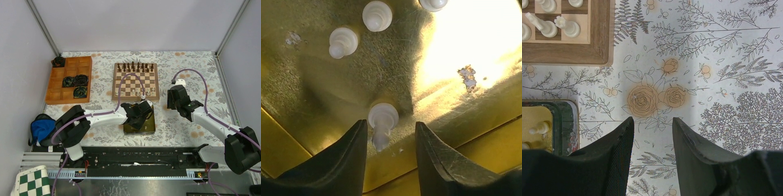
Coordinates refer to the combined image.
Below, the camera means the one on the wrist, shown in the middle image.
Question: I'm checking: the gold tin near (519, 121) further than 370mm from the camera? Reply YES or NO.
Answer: NO.

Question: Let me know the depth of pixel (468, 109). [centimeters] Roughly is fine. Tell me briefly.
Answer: From where the picture was taken, pixel (468, 109) is about 16cm away.

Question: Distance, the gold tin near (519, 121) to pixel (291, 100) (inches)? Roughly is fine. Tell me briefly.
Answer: Straight-line distance, the gold tin near (519, 121) to pixel (291, 100): 6in.

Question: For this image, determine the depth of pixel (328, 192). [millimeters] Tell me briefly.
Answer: Seen from the camera, pixel (328, 192) lies at a depth of 62mm.

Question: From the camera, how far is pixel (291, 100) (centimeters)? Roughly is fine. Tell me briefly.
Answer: From the lens, pixel (291, 100) is about 16cm away.

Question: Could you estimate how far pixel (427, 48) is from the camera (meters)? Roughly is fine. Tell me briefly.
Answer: Looking through the camera, pixel (427, 48) is about 0.14m away.

